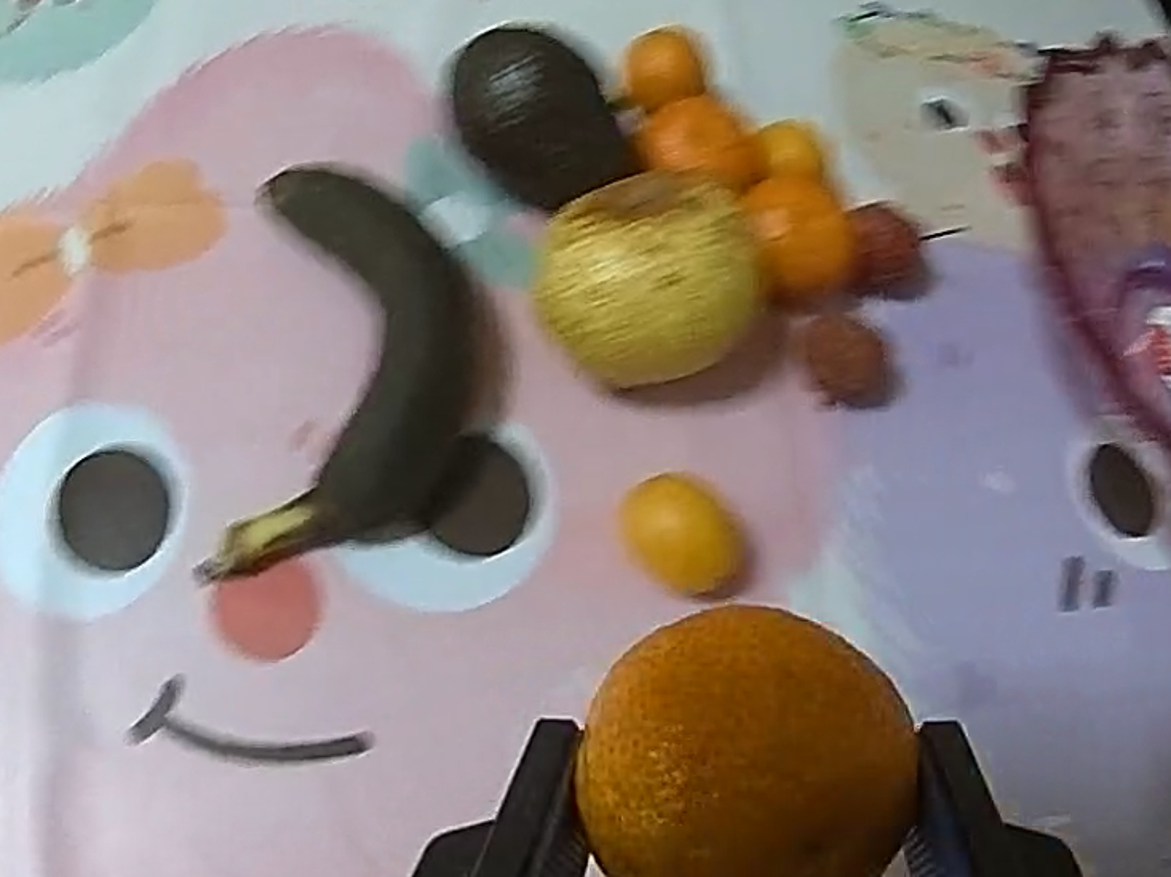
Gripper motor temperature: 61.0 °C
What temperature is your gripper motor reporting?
61.0 °C
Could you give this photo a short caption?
A gripper holds an orange over assorted fruit on a cartoon-patterned surface.
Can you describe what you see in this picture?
My gripper is holding an orange above a colorful cartoon-patterned surface, where a blackened banana, a dark avocado, a yellow pear-like fruit and several small orange and reddish fruits are lying.
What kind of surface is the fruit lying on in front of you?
A colorful cartoon-print mat or cloth
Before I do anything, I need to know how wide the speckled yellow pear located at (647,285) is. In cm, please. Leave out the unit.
6.9
